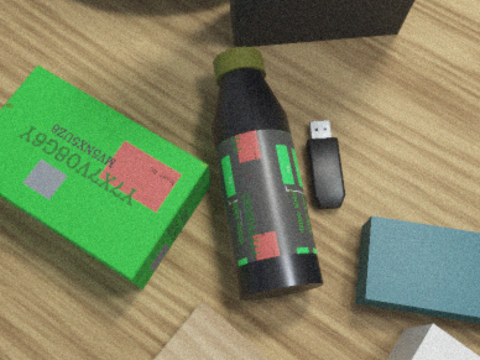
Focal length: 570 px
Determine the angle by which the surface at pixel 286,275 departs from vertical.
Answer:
About 86 degrees.
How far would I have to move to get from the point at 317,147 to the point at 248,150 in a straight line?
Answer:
About 5.6 centimetres.
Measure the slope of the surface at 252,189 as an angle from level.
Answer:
About 18 degrees.
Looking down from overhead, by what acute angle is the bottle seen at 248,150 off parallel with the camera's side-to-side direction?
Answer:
About 80 degrees.
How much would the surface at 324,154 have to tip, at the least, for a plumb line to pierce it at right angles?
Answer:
About 0 degrees.
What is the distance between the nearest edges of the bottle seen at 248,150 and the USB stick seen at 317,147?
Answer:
About 1.1 centimetres.
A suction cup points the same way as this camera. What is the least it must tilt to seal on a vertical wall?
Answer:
About 73 degrees.
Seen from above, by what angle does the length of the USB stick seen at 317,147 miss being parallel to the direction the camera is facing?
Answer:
About 7 degrees.
